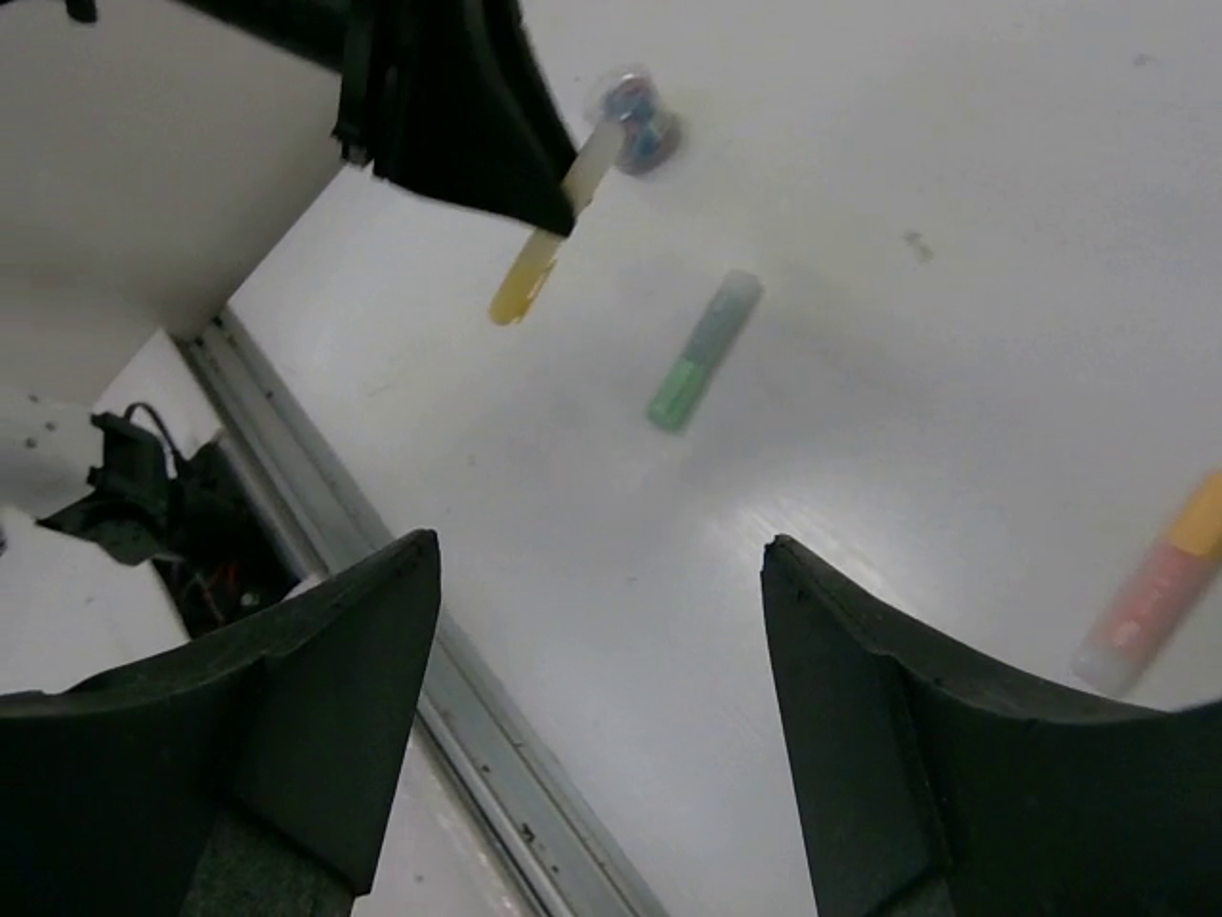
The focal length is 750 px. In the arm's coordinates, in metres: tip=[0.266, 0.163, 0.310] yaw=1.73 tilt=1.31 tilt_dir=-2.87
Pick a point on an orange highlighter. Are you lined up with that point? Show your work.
Orange highlighter: pixel (1159, 593)
Going straight down, the gripper lands at: (846, 697)
Error right in the picture ≈ 0.149 m
Error up in the picture ≈ 0.038 m
Picture right, in the arm's axes = (cos(yaw), sin(yaw)) = (cos(1.73), sin(1.73)) = (-0.159, 0.987)
Picture up, in the arm's axes = (-sin(yaw), cos(yaw)) = (-0.987, -0.159)
Move = error right · picture right + error up · picture up = 0.149 · (-0.159, 0.987) + 0.038 · (-0.987, -0.159) = (-0.061, 0.141) m
Target = tip + move = (0.266, 0.163) + (-0.061, 0.141) = (0.205, 0.304) m
Distance to move = √((-0.061)² + 0.141²) = 0.154 m
Lined up (within 0.02 m)? 0.154 ≥ 0.02, so no
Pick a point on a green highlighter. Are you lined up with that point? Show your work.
Green highlighter: pixel (739, 291)
Going straight down, the gripper lands at: (846, 697)
Error right in the picture ≈ -0.038 m
Error up in the picture ≈ 0.262 m
Picture right, in the arm's axes = (cos(yaw), sin(yaw)) = (cos(1.73), sin(1.73)) = (-0.159, 0.987)
Picture up, in the arm's axes = (-sin(yaw), cos(yaw)) = (-0.987, -0.159)
Move = error right · picture right + error up · picture up = -0.038 · (-0.159, 0.987) + 0.262 · (-0.987, -0.159) = (-0.253, -0.079) m
Target = tip + move = (0.266, 0.163) + (-0.253, -0.079) = (0.013, 0.084) m
Distance to move = √((-0.253)² + (-0.079)²) = 0.265 m
Lined up (within 0.02 m)? 0.265 ≥ 0.02, so no
